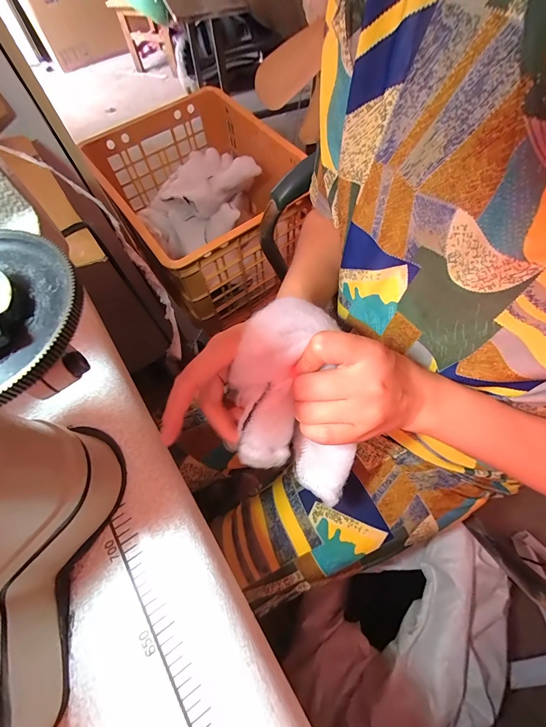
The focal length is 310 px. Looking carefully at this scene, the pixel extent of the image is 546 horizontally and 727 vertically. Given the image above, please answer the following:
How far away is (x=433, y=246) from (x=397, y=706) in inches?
24.75

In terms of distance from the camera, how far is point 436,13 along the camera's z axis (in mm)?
167

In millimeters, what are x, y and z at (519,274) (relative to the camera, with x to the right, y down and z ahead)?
(156, -56, 196)

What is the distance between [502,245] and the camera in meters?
0.19

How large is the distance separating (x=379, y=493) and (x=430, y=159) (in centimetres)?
30.8

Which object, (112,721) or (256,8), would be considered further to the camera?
(256,8)

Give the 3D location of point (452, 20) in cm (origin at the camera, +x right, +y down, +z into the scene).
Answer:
(9.5, -18.1, 16.4)

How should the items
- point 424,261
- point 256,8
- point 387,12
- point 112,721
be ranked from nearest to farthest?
point 112,721 < point 387,12 < point 424,261 < point 256,8

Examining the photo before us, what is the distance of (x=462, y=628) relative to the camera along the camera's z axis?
1.546 feet

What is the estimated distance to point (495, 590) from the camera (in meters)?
0.54

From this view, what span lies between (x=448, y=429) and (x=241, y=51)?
2.22 m

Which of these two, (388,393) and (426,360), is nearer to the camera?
(388,393)

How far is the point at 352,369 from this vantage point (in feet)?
0.68

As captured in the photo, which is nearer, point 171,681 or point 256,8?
point 171,681

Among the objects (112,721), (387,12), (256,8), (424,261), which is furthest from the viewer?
(256,8)

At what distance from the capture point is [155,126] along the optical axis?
30.30 inches

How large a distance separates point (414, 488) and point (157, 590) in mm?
278

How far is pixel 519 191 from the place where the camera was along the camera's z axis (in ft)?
0.54

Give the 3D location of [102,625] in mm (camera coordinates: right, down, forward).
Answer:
(-93, 143, 169)

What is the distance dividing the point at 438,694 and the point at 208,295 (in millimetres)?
760

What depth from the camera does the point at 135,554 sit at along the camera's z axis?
0.601 ft

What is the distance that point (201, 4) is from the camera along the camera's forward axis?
1.02 m

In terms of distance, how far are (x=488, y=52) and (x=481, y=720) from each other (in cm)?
76.7
